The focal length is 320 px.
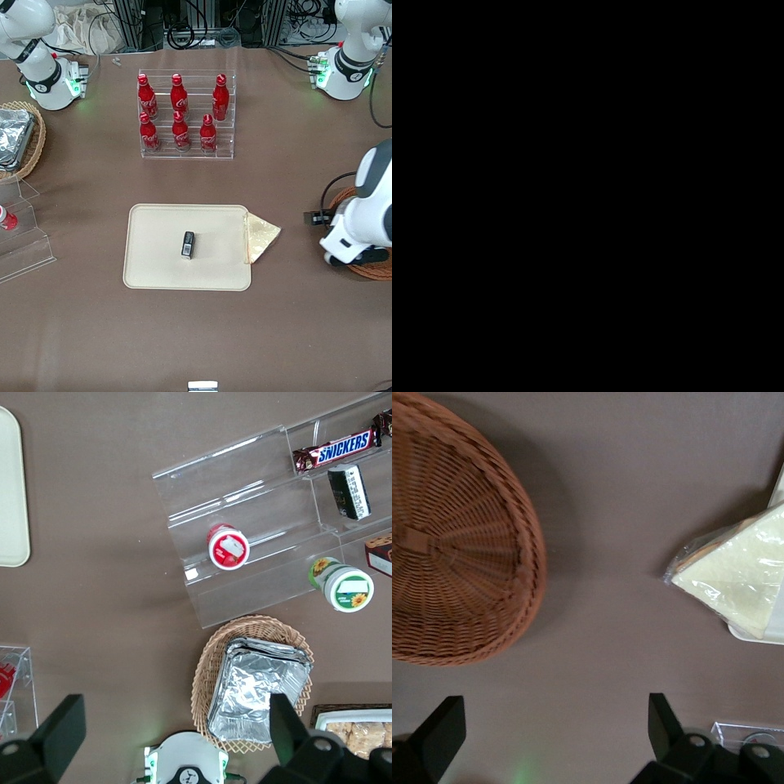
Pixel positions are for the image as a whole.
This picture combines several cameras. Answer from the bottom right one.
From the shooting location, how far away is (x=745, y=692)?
455 millimetres

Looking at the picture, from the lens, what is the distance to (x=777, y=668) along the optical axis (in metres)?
0.430

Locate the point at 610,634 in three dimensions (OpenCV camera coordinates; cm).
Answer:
(3.0, 6.1, 42.0)

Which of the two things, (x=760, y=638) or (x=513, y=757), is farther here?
(x=513, y=757)

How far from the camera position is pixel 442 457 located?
0.313m

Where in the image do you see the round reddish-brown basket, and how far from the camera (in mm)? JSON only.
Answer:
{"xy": [417, 547], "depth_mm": 362}

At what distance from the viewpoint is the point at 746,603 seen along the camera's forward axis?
1.076ft

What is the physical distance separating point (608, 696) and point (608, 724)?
0.063m

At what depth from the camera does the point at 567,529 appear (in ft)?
1.167

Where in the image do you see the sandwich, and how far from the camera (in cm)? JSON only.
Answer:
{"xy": [743, 571], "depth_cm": 31.5}

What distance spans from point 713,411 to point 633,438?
78 millimetres

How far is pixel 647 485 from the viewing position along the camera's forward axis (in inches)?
12.94

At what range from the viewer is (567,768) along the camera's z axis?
563 mm

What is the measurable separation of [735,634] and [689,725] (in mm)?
187

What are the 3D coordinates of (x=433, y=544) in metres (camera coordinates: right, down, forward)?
(-0.172, -0.049, 0.358)

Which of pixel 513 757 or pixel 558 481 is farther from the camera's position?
pixel 513 757

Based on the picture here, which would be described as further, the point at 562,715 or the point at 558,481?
the point at 562,715

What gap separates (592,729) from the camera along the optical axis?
0.510 meters

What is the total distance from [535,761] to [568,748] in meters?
0.073
